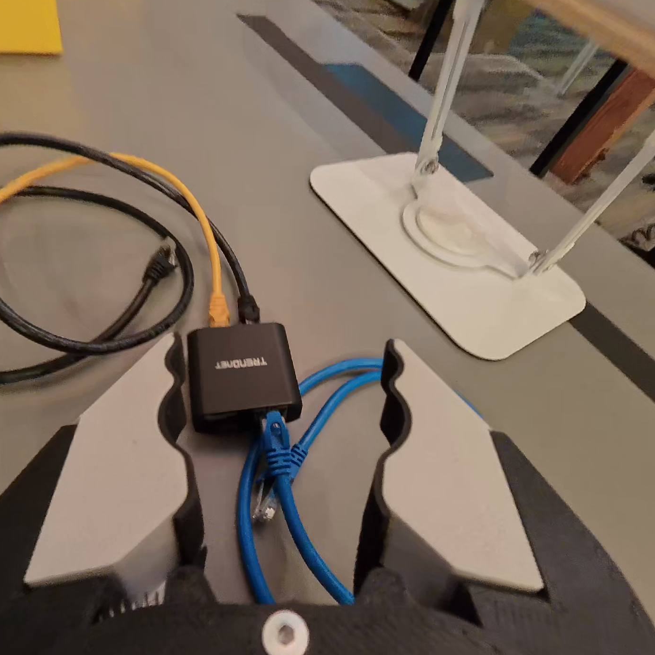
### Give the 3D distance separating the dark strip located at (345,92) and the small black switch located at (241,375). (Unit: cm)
44.2 cm

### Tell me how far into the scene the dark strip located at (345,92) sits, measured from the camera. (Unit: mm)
500 mm

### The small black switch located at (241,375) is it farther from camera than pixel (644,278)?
no

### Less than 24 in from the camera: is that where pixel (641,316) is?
yes

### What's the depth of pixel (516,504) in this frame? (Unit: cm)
7.3 cm

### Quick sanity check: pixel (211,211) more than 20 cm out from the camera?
yes

